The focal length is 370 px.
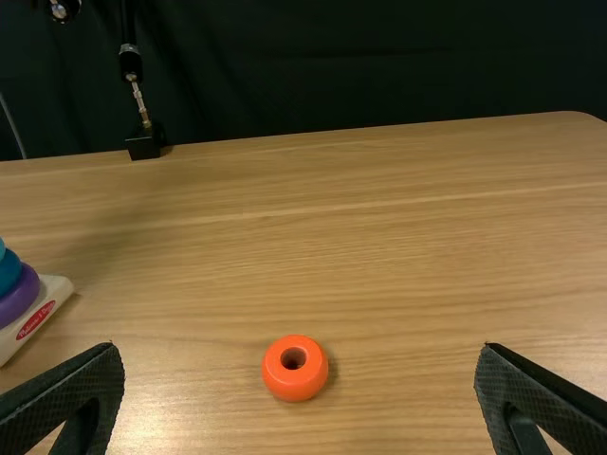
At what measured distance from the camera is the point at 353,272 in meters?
0.33

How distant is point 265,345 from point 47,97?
2.218 feet

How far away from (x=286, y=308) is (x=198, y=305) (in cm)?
7.6

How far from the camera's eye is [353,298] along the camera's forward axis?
1.001ft

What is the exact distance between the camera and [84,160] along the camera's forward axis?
591 millimetres

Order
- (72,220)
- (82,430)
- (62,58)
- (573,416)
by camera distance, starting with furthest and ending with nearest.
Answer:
(62,58) → (72,220) → (82,430) → (573,416)

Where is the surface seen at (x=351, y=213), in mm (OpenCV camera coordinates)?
(59, -17, 404)

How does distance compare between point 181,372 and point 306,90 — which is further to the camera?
point 306,90

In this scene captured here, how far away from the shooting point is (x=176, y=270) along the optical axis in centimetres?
35.1

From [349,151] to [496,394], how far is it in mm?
475

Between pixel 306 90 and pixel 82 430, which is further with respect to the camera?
pixel 306 90

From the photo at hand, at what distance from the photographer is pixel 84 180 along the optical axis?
53.1 cm

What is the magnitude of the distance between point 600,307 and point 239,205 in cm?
35.1

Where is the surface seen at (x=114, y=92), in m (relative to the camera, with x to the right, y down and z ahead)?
(-0.333, -0.249, 0.663)

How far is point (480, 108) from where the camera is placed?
2.189ft

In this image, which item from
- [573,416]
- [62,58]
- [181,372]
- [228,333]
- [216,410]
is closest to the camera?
[573,416]

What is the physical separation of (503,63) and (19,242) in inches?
30.00

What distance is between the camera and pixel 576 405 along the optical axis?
6.1cm

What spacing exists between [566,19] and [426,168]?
15.23 inches

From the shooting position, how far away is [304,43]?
625 mm

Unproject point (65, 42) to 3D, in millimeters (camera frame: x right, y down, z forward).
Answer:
(-394, -319, 619)

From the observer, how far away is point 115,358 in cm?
9.3

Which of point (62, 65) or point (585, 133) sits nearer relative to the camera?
point (585, 133)
